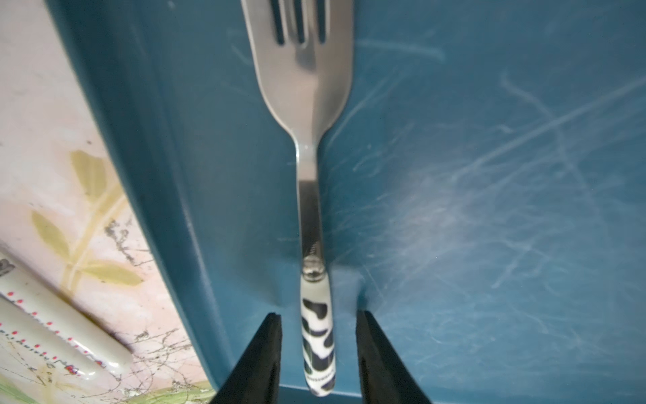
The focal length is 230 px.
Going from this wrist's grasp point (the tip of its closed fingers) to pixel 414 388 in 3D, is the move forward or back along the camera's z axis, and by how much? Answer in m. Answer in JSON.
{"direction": "back", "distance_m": 0.036}

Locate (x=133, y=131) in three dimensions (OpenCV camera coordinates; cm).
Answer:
(-5.3, -1.8, 6.5)

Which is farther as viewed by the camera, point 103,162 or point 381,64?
point 103,162

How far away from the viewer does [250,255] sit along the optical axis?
3.54 inches

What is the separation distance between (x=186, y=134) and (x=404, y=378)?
0.090m

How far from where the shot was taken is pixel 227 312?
0.112 metres

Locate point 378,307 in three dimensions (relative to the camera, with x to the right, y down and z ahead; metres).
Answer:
(0.025, 0.044, 0.096)

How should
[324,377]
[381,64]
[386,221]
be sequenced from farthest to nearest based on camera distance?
1. [324,377]
2. [386,221]
3. [381,64]

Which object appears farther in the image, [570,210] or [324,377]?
[324,377]

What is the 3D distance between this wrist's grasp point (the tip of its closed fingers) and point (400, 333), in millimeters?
39

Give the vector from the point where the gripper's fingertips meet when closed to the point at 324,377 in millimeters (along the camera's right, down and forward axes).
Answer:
(2, 28, 11)

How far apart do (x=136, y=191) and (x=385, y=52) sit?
0.079m

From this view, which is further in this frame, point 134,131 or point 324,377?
point 324,377

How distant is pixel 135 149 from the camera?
6.6 centimetres

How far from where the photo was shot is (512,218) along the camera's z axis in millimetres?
71

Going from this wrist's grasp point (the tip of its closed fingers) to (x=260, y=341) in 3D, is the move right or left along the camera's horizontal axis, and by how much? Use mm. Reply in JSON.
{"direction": "left", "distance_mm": 20}

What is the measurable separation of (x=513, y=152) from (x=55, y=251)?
18.5 centimetres

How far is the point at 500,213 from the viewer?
70 millimetres

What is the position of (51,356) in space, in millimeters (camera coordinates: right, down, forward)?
(-159, 88, 134)

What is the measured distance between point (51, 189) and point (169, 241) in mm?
53

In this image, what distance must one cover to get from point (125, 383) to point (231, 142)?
220mm

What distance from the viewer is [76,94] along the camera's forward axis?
0.229ft

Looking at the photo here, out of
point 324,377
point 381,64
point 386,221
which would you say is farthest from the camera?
point 324,377

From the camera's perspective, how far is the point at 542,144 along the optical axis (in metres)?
0.059

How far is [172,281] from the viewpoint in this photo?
3.48 inches

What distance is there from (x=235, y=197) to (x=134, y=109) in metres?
0.036

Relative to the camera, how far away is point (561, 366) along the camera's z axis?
0.354 feet
